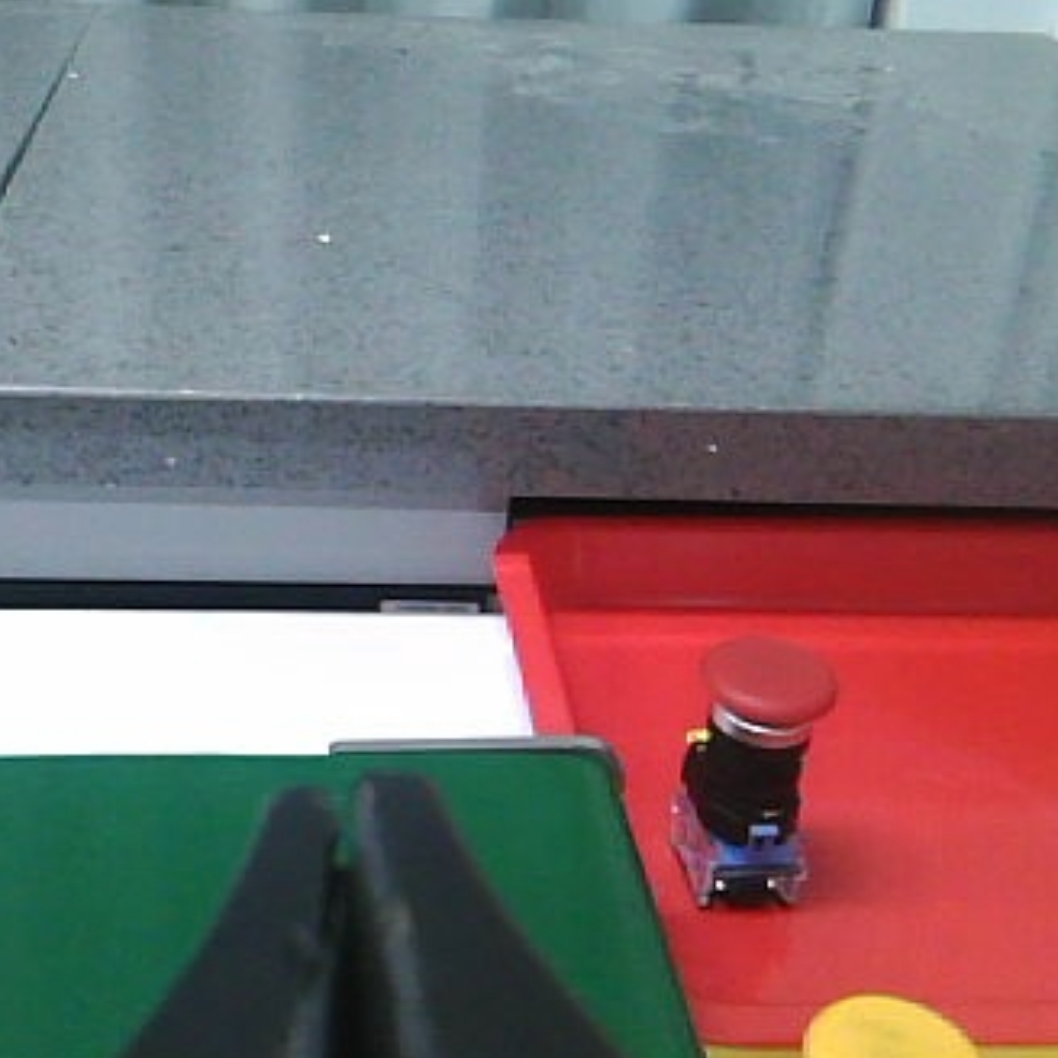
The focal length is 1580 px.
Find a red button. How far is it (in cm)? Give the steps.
Location: (775, 685)
Opposite edges: (708, 682), (837, 682)
Size in pixels = 837 - 708 = 129 px
Physical size ~ 3.6 cm
Distance from the camera = focal length * physical size / size in pixels = 1580 * 3.6 / 129 = 44.1 cm
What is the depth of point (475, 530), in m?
0.61
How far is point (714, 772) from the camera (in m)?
0.47
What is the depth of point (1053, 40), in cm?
112.5
